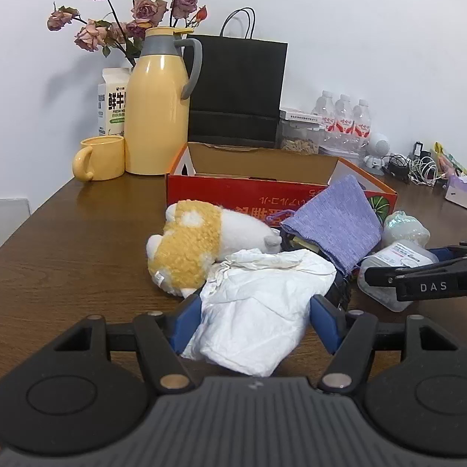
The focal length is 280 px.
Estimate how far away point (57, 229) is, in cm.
31.1
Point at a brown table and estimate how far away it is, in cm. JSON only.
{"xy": [54, 251], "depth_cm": 26.8}
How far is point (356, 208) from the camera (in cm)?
35.3
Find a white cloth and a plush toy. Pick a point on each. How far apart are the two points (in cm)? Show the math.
White cloth: pixel (258, 303), depth ≈ 14.0 cm
Plush toy: pixel (192, 244), depth ≈ 23.4 cm
Difference across the image ≈ 6.3 cm
Depth difference = 23.4 − 14.0 = 9.4 cm
Distance = √(difference across the image² + depth difference²) = √(6.3² + 9.4²) = 11.3 cm
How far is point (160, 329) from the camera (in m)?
0.087
